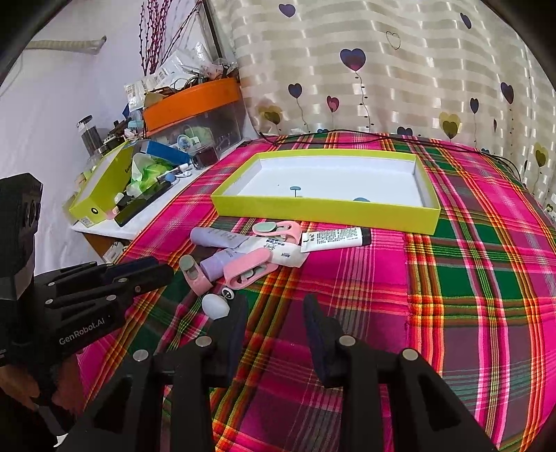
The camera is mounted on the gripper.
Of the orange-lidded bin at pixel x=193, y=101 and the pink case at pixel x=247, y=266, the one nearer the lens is the pink case.
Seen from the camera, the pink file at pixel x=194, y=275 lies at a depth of 20 cm.
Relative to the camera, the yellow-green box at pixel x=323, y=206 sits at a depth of 22 cm.
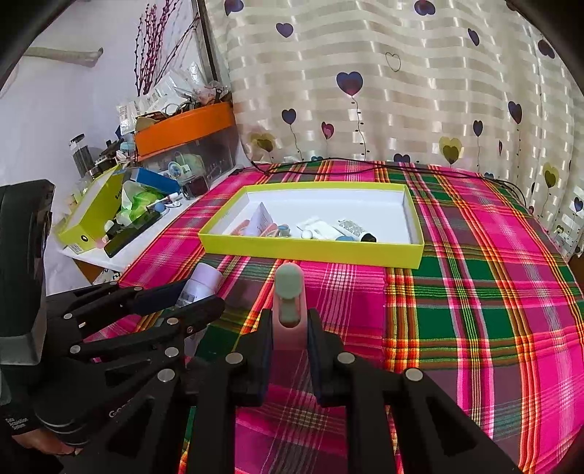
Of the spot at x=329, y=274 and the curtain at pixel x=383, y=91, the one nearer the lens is the spot at x=329, y=274.
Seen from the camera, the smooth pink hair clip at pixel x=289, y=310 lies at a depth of 11 cm.
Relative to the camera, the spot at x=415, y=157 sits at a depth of 47 cm.
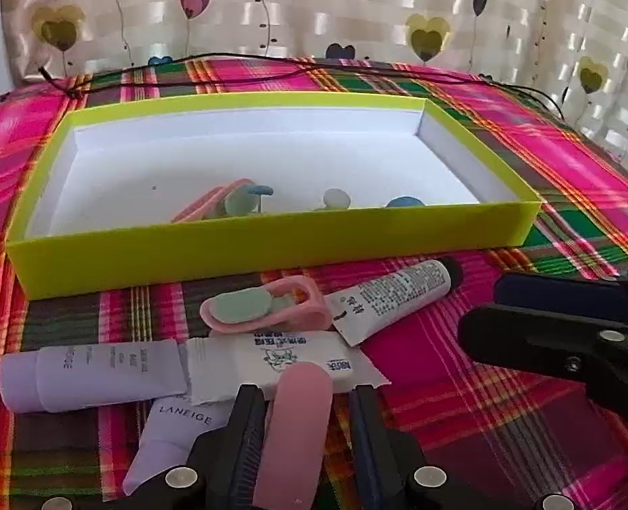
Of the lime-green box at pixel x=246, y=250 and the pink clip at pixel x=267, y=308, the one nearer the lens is the pink clip.
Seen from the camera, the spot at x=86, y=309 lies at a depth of 17 cm.
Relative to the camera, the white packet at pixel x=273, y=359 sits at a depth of 15 cm.
